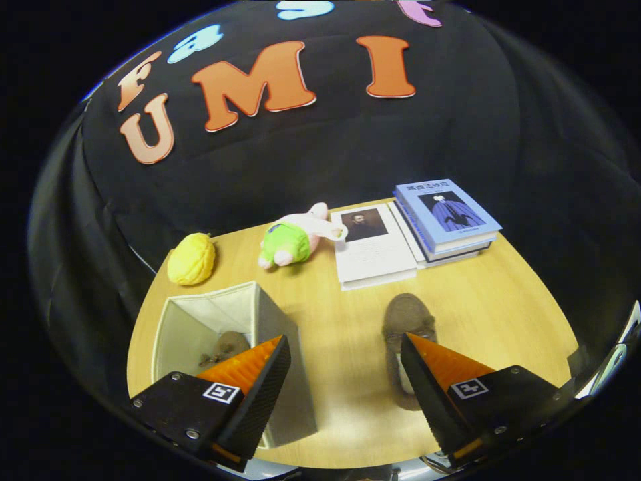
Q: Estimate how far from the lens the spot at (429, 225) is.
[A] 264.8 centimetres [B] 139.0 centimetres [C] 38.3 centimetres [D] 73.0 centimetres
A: [C]
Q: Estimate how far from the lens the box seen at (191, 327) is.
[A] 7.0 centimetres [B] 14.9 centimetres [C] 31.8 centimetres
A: [C]
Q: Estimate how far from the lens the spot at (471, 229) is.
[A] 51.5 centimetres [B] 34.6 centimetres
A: [B]
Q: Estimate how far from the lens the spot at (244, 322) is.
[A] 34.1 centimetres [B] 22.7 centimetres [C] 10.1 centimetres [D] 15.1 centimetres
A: [A]
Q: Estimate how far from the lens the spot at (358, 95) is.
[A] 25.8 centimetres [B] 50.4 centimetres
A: [B]
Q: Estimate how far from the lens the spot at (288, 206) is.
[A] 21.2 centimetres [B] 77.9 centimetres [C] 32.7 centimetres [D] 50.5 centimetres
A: [B]
